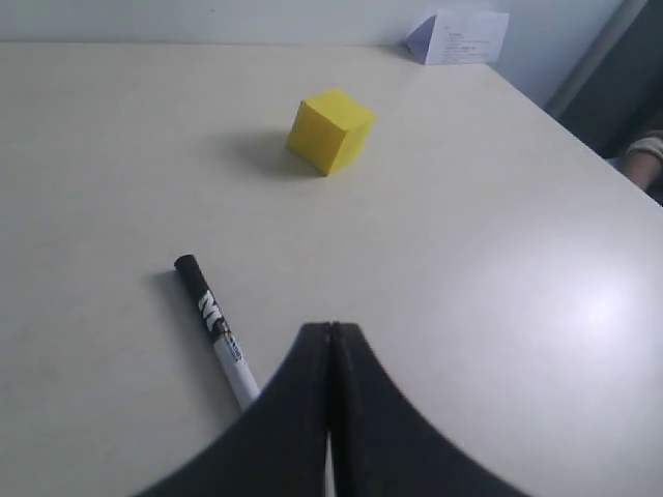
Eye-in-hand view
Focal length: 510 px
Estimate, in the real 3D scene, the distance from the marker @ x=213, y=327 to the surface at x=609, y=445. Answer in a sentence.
Taking depth into account, the marker @ x=213, y=327 and the surface at x=609, y=445 are 0.322 m apart.
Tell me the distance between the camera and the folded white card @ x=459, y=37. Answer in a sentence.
From the viewpoint of this photo, the folded white card @ x=459, y=37 is 0.855 m away.
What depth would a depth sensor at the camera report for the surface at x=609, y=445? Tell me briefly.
The depth of the surface at x=609, y=445 is 0.406 m.
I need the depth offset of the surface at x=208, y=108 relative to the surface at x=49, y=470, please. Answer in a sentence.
The front-to-back separation from the surface at x=49, y=470 back to the surface at x=208, y=108 is 0.289 m.
